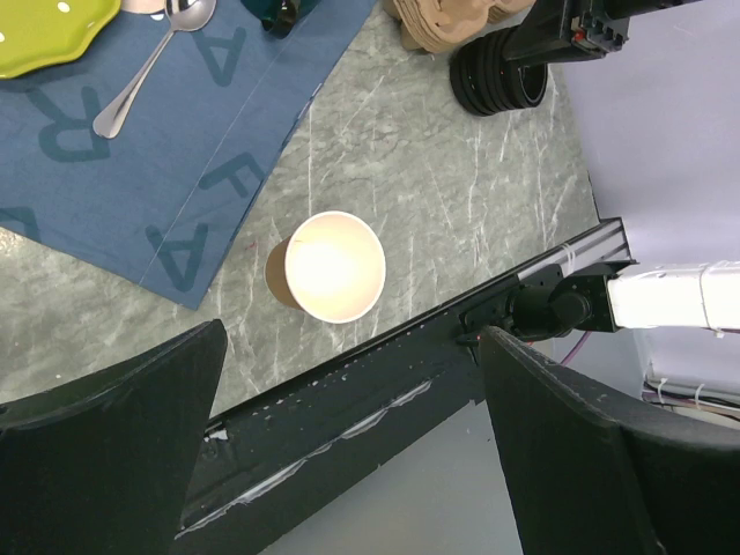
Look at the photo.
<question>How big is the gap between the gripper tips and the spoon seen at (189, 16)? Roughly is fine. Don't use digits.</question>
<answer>Thirty-seven centimetres.</answer>
